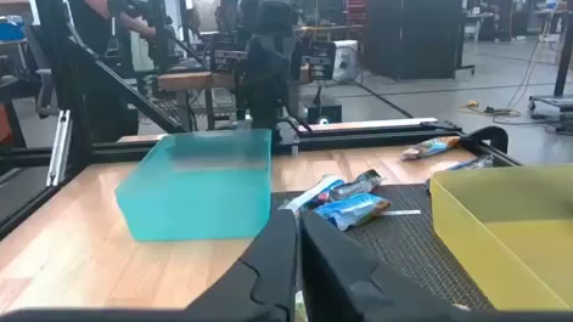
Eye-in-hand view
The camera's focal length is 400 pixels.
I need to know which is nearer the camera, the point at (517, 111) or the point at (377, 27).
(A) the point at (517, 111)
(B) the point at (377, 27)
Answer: A
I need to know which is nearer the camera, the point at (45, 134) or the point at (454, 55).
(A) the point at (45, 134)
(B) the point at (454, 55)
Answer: A
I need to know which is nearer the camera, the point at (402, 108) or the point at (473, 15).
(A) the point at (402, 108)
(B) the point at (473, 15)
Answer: A
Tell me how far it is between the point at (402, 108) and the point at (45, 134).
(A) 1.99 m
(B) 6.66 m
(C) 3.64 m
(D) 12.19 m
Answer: C
